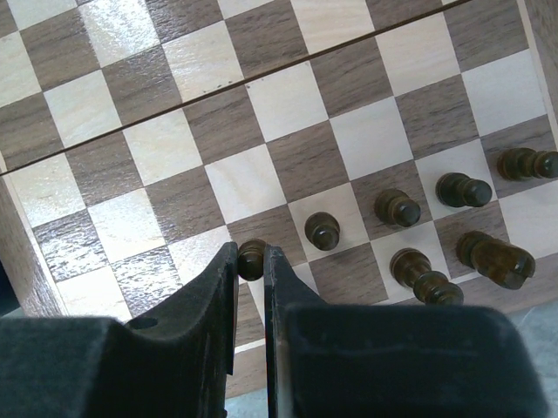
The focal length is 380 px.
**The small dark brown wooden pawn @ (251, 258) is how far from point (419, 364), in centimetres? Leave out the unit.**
10.4

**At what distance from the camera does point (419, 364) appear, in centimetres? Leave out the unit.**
3.2

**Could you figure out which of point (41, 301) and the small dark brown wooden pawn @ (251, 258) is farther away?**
point (41, 301)

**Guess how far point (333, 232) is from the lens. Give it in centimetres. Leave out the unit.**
15.4

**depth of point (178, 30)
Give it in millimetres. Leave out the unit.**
169

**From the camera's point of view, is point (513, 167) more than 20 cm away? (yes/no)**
no

